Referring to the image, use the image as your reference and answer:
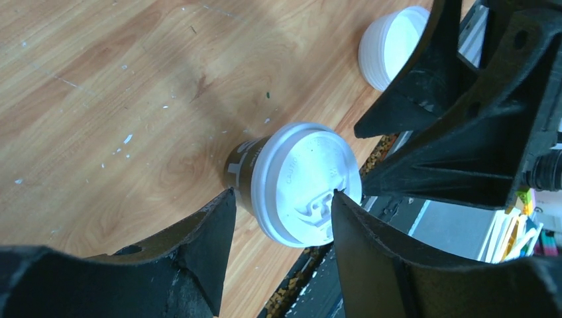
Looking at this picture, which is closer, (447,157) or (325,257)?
(447,157)

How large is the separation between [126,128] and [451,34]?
0.242 meters

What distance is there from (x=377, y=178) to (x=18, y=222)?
0.236 metres

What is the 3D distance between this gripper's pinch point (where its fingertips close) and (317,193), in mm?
47

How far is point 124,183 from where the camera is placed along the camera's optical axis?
8.70 inches

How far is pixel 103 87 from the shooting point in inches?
8.19

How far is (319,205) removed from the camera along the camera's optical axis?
0.193 m

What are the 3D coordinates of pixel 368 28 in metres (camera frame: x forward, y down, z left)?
(0.343, -0.161, -0.099)

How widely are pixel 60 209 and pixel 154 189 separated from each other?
0.204ft

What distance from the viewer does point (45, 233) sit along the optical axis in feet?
0.643

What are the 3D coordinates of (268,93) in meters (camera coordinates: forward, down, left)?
(0.287, -0.068, 0.017)

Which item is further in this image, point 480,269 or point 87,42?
point 87,42

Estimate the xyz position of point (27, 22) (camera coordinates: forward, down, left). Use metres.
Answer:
(0.183, -0.090, 0.167)

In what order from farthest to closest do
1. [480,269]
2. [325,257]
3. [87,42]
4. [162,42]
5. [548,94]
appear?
[325,257], [162,42], [87,42], [548,94], [480,269]

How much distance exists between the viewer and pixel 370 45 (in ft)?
1.074

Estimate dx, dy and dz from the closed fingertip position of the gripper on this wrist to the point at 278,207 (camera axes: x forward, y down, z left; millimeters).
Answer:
(28, 11, 4)

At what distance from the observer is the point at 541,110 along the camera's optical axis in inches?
4.76

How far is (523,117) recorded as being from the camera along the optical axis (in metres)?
0.131

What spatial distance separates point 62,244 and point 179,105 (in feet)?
0.436

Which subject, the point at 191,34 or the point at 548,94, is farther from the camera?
the point at 191,34

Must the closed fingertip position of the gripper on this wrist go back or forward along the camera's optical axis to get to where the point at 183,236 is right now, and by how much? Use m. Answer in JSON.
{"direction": "back", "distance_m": 0.064}

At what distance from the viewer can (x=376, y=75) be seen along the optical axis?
1.106 feet

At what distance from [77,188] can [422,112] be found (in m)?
0.264

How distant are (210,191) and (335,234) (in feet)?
0.513

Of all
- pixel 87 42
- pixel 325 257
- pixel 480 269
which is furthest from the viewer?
pixel 325 257

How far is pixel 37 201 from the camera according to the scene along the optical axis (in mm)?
192

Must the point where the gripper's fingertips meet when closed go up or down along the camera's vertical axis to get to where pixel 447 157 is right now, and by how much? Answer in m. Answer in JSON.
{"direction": "up", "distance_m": 0.020}
